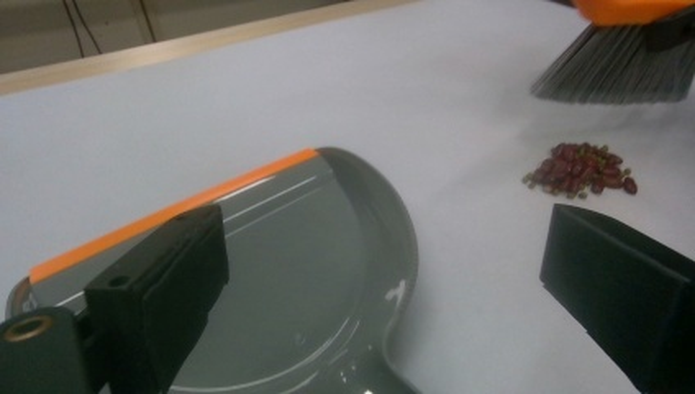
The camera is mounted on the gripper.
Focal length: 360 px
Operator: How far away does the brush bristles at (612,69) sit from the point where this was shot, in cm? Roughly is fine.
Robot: 26 cm
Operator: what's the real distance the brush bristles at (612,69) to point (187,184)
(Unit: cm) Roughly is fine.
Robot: 32 cm
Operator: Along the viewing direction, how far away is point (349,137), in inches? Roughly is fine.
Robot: 11 in
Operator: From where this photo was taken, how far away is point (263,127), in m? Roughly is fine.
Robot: 0.28 m
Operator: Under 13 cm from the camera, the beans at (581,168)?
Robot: no
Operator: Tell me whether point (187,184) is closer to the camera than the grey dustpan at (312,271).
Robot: no
